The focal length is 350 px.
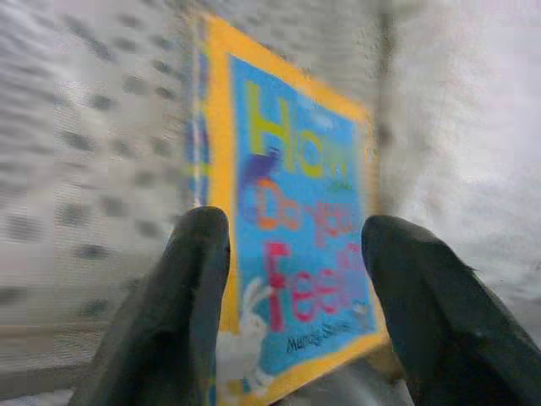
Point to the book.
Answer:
(296,228)

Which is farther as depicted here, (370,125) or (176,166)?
(370,125)

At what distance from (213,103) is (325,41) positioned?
0.143m

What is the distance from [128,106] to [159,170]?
0.029 metres

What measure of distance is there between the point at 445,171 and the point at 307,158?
0.492ft

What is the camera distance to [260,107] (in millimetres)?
198

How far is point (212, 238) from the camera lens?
8.0 cm

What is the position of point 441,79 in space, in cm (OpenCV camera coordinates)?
(16.1, -11.8, 32.8)

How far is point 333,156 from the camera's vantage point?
24.5cm

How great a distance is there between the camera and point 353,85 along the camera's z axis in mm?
292

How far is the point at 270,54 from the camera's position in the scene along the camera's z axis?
212 millimetres

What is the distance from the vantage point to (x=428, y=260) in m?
0.073

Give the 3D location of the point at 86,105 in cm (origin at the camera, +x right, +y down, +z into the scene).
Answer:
(-7.2, -3.8, 13.1)

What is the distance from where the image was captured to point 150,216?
144mm

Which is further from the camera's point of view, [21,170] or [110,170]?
[110,170]

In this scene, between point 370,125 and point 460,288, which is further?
point 370,125

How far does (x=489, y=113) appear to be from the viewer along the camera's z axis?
30.0 centimetres

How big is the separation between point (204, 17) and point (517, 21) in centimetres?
30.1
